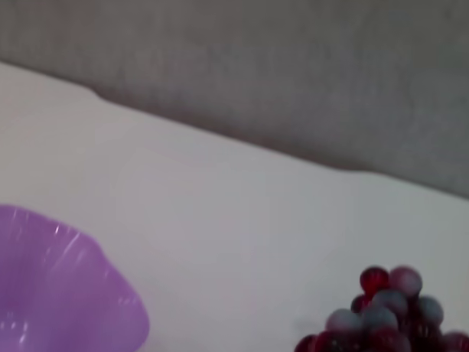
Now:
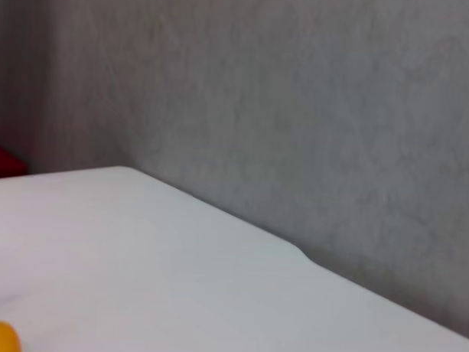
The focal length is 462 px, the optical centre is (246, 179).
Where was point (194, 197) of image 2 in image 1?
out of view
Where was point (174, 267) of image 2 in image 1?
out of view
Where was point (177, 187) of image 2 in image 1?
out of view
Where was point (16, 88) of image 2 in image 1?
out of view
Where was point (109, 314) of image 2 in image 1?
out of view
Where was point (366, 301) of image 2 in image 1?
[155, 127]
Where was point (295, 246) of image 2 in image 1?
[87, 89]
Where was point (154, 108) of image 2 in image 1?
out of view
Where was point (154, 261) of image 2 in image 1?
out of view
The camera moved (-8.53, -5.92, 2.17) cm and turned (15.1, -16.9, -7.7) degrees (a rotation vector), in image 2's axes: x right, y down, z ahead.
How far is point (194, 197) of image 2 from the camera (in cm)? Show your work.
In image 1: out of view, so can't triangulate
Estimated depth: about 82.6 cm
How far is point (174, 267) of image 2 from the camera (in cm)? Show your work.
In image 1: out of view, so can't triangulate
Estimated depth: about 56.2 cm
